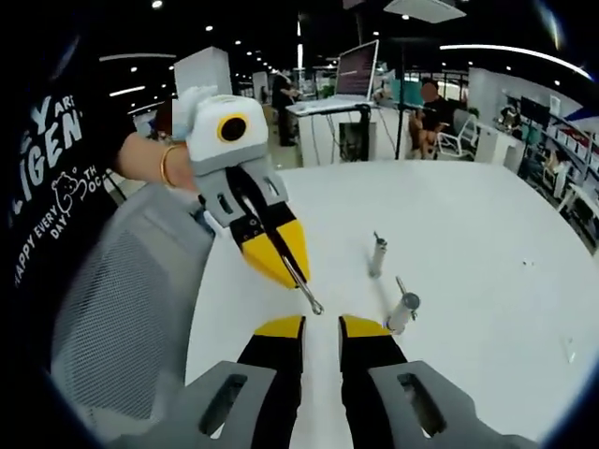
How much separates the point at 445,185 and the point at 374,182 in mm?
209

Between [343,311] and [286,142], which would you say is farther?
[286,142]

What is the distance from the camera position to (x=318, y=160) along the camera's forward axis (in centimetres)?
206.6

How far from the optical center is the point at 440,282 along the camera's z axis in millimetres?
234

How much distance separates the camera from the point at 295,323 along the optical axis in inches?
3.92

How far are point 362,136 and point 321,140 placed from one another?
1.24 meters

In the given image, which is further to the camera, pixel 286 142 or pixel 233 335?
pixel 286 142

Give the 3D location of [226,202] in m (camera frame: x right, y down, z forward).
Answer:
(-0.072, -0.022, 0.155)

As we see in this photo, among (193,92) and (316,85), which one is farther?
(316,85)

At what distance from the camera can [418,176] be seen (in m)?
0.48

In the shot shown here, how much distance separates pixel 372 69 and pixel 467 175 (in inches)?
18.32

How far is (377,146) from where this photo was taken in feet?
6.48

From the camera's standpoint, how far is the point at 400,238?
0.31 meters

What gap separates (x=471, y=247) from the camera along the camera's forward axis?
0.27 metres

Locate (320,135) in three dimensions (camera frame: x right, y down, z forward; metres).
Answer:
(0.087, -0.965, 1.892)

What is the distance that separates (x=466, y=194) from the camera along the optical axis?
40.9 cm

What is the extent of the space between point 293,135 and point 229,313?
3.73 metres

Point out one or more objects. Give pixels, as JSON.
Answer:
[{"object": "loose cotter pin", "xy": [304, 285]}]
